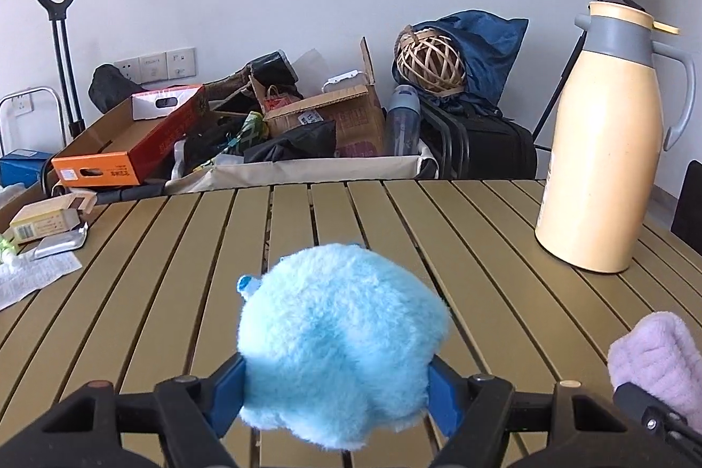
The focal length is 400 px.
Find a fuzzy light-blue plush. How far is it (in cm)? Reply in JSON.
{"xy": [339, 333], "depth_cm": 13.3}
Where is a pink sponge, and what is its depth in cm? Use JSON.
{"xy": [656, 357], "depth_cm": 15.8}
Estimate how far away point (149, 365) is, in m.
0.310
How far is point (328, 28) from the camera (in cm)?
100.7
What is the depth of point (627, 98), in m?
0.310
